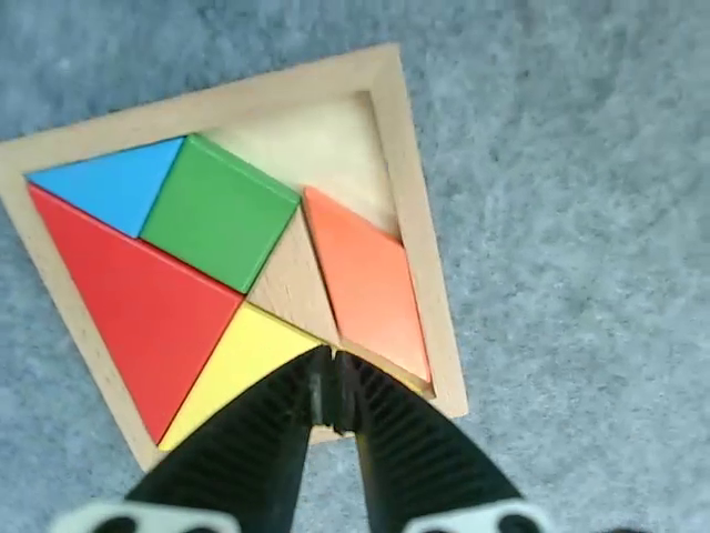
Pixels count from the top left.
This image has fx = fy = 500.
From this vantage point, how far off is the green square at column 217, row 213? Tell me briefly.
0.145 m or so.
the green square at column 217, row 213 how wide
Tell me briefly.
Approximately 0.036 m.
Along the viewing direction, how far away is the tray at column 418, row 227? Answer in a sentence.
I'd estimate 0.149 m.
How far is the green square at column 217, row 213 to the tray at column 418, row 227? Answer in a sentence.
It's about 0.059 m.
